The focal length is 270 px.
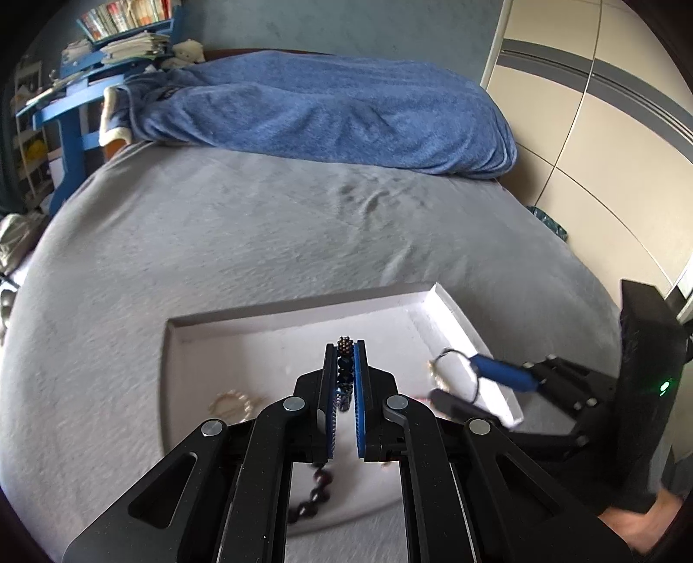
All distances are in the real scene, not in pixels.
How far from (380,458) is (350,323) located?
0.710ft

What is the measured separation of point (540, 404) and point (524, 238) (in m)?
0.48

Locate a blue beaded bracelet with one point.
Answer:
(344, 368)

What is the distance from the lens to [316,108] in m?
0.63

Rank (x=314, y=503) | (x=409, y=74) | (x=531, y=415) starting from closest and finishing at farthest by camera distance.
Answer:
(x=314, y=503) < (x=531, y=415) < (x=409, y=74)

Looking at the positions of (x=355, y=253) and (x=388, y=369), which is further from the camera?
(x=355, y=253)

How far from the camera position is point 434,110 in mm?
708

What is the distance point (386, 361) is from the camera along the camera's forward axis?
256mm

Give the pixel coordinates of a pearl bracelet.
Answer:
(230,403)

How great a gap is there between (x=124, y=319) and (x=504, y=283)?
555 millimetres

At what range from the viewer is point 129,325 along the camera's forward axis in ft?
0.70

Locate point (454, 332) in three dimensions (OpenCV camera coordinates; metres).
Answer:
(0.121, 0.052, 0.282)

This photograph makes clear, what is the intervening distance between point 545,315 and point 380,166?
59.9cm

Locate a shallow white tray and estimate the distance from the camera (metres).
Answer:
(303, 310), 0.255 metres

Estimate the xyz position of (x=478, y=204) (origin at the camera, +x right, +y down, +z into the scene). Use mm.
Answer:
(372, -232, 663)

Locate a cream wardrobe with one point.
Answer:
(607, 152)

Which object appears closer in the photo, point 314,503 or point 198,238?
point 314,503

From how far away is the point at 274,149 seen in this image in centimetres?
65.1

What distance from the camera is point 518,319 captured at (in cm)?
34.5

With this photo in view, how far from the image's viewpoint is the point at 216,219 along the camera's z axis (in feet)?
1.21

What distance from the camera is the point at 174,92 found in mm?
513

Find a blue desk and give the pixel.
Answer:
(69, 113)

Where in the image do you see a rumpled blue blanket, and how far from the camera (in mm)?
[325,113], 637 mm
